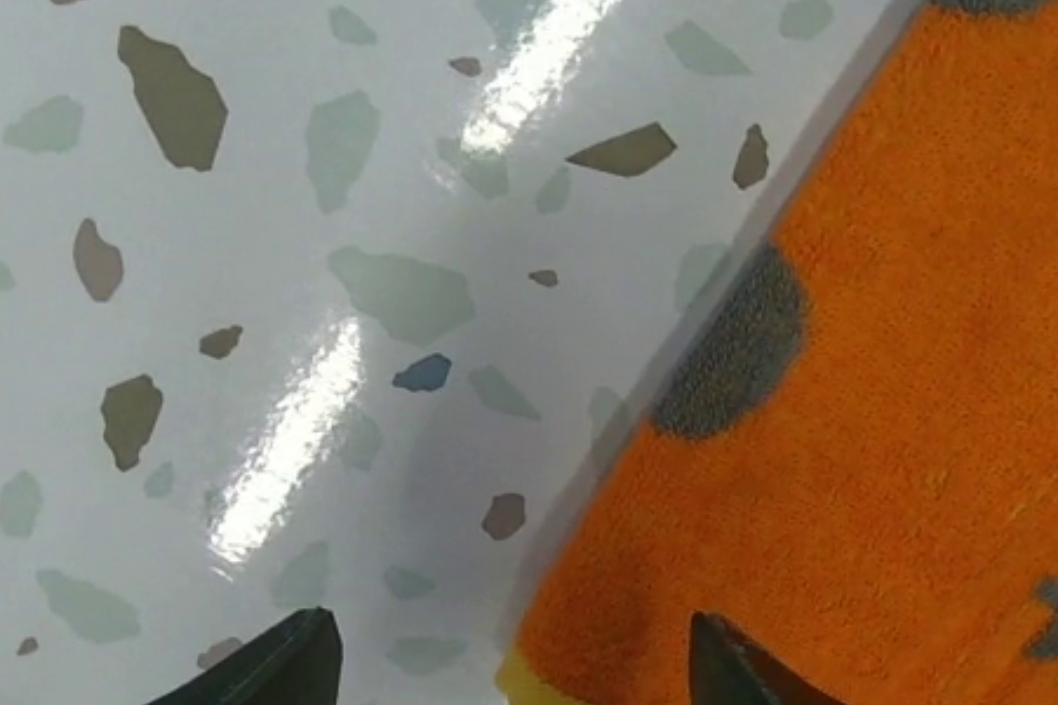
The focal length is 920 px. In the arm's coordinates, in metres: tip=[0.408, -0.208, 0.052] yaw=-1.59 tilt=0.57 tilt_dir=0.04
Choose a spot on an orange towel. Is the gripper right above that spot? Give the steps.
Orange towel: pixel (1002, 513)
Going straight down, the gripper lands at: (523, 550)
Offset right in the picture ~ 0.092 m
Offset up in the picture ~ 0.011 m
Picture right, in the arm's axes = (cos(yaw), sin(yaw)) = (cos(-1.59), sin(-1.59)) = (-0.019, -1.000)
Picture up, in the arm's axes = (-sin(yaw), cos(yaw)) = (1.000, -0.019)
Move = offset right * picture right + offset up * picture up = 0.092 * (-0.019, -1.000) + 0.011 * (1.000, -0.019) = (0.009, -0.092) m
New position = tip + move = (0.408, -0.208) + (0.009, -0.092) = (0.417, -0.300) m
Distance to move = sqrt(0.009**2 + (-0.092)**2) = 0.092 m
Lined up (within 0.02 m)? 0.092 >= 0.02, so no
